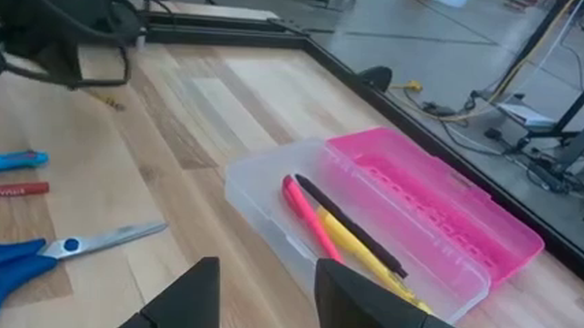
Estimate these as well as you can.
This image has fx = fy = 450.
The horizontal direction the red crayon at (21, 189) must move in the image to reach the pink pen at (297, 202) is right.
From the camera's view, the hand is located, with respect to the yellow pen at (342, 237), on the left.
